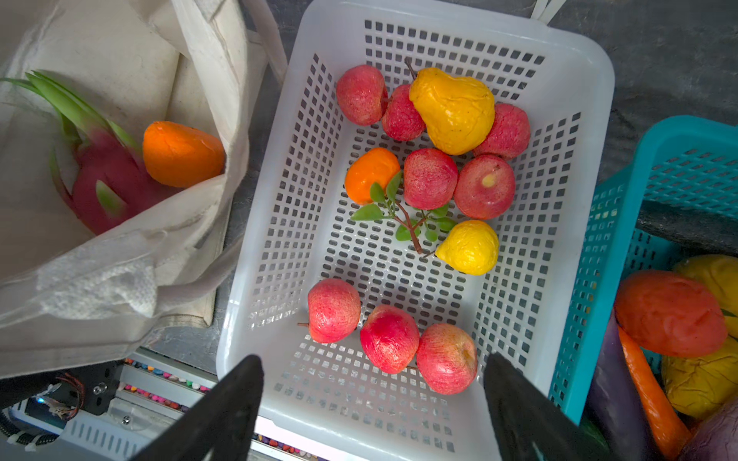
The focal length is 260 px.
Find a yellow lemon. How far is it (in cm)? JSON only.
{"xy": [467, 250], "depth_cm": 25.4}
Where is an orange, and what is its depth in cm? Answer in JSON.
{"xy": [183, 152], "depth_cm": 24.8}
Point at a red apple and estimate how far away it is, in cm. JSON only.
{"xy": [447, 351], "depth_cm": 24.4}
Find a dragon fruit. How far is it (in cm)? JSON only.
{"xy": [113, 189], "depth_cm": 24.7}
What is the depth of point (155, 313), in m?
0.13
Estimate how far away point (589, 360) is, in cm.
19.7
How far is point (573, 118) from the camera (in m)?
0.23
